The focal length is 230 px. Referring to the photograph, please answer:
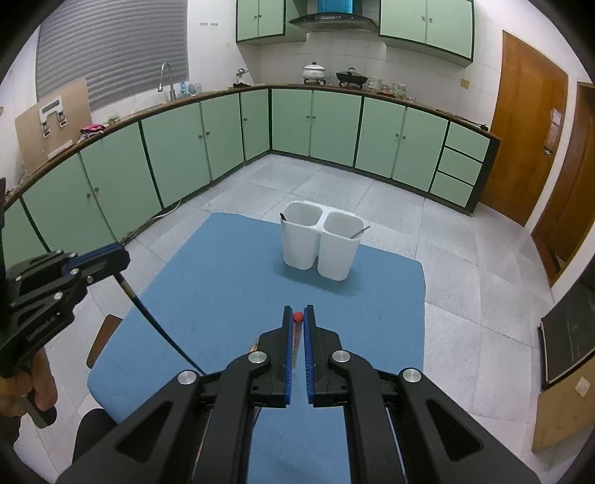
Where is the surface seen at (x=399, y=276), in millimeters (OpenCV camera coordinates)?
(228, 53, 476)

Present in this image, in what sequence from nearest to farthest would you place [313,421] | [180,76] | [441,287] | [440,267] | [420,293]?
[313,421] < [420,293] < [441,287] < [440,267] < [180,76]

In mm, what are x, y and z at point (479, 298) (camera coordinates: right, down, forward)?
(1076, 266, 1019)

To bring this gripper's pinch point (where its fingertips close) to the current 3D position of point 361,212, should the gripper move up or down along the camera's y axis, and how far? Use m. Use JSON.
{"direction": "up", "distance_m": 0.323}

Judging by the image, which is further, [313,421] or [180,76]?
[180,76]

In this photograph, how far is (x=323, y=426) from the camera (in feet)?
0.867

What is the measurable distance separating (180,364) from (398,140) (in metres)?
2.027

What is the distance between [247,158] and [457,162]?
1.931m

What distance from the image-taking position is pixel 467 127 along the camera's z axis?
121.3 centimetres

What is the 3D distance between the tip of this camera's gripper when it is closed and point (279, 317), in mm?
288

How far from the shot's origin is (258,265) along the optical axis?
0.488 metres

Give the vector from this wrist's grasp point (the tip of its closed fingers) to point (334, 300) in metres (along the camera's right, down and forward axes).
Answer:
(0.070, 0.055, 0.302)

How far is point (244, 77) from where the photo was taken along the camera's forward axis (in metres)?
1.982

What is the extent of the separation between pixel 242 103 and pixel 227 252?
1.781 metres

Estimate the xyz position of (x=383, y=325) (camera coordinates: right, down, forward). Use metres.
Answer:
(0.159, 0.136, 0.390)

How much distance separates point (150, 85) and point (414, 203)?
2494 mm

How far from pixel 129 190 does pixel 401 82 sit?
252.2cm

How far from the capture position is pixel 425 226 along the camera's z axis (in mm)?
1480

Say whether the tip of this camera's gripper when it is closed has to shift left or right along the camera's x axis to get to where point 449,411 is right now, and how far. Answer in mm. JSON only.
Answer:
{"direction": "right", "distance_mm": 43}

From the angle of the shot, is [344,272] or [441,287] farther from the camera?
[441,287]

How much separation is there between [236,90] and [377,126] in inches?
48.95

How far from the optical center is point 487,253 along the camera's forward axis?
1.300m

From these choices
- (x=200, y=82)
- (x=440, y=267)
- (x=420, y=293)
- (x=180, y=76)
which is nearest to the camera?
(x=420, y=293)

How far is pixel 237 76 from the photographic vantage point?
1907mm

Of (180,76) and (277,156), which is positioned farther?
(277,156)

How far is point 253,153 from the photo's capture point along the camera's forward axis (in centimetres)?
211.5

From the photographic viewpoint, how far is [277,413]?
0.279 metres
